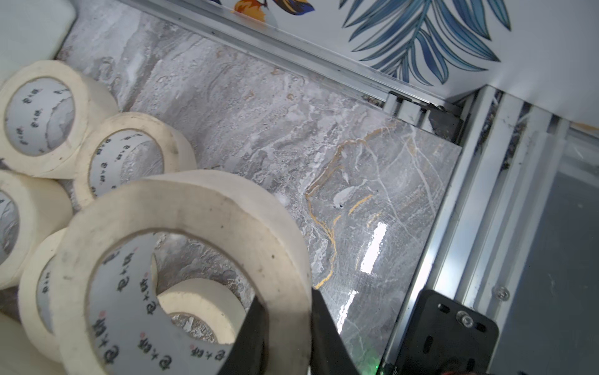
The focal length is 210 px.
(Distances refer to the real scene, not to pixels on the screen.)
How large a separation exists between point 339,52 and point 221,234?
0.941 ft

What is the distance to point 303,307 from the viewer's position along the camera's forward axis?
7.4 cm

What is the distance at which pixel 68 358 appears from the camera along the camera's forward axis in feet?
0.290

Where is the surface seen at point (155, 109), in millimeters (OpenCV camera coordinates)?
(-161, -83, 252)

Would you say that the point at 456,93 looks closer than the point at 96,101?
No

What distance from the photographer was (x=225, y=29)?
0.909 ft

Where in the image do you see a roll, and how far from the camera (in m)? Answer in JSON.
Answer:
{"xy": [201, 191], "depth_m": 0.072}

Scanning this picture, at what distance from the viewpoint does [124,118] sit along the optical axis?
213 millimetres

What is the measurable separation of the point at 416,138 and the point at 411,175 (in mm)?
37

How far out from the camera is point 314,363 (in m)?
0.074

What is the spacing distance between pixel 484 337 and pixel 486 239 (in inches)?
3.37

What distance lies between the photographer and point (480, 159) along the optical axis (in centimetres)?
22.2

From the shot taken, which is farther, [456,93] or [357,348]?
[456,93]

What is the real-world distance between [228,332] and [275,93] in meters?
0.231

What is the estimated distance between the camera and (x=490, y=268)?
0.209 metres

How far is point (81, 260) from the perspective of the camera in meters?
0.082

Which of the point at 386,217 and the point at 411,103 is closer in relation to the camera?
the point at 386,217

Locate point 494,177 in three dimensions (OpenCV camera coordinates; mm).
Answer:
(216, -6, 220)
